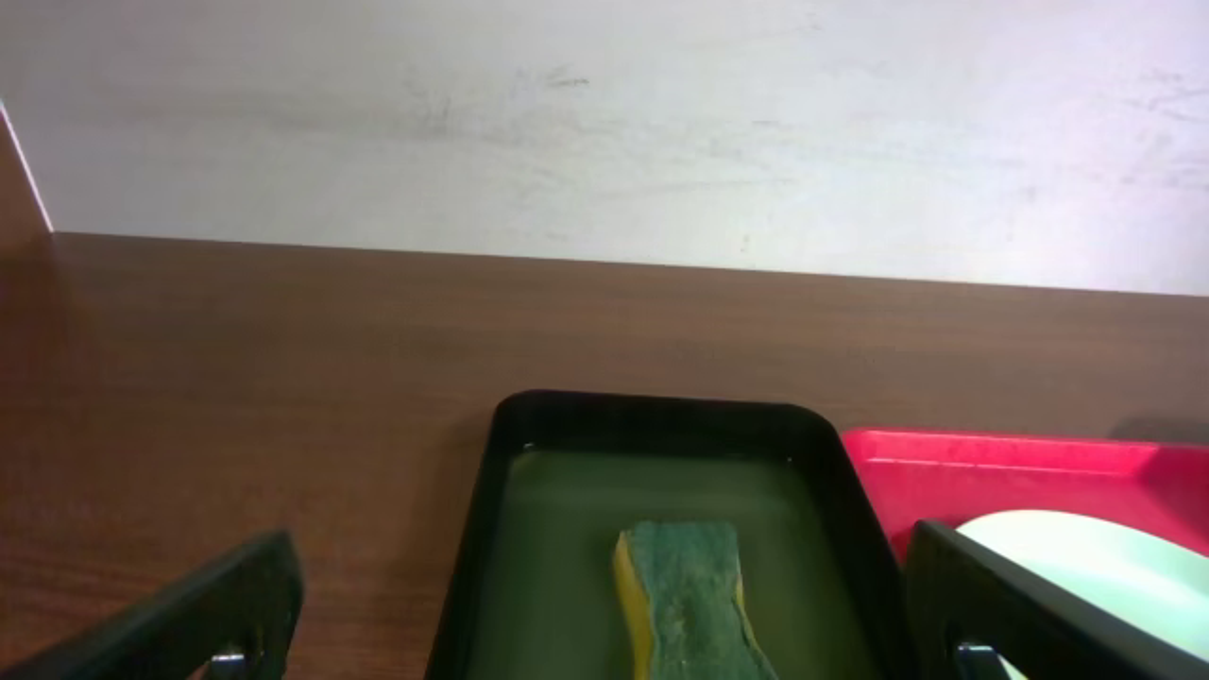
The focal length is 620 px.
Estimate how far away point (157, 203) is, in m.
0.587
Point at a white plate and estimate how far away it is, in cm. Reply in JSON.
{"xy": [1126, 569], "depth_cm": 30.5}
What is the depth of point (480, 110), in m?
0.545
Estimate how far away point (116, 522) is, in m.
0.303
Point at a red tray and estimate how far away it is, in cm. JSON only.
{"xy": [937, 475], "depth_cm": 36.9}
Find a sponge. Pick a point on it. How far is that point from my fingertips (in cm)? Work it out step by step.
Where the fingertips would meet: pixel (599, 558), depth ≈ 9.5 cm
Sponge: pixel (677, 575), depth ≈ 26.2 cm
Ahead = object depth − fingertip depth = 26.2 − 9.5 = 16.7 cm
Right of the fingertips ≈ 3.2 cm
Down from the fingertips ≈ 6.6 cm
Straight-line distance = √(ahead² + right² + down²) = √(16.7² + 3.2² + 6.6²) = 18.2 cm
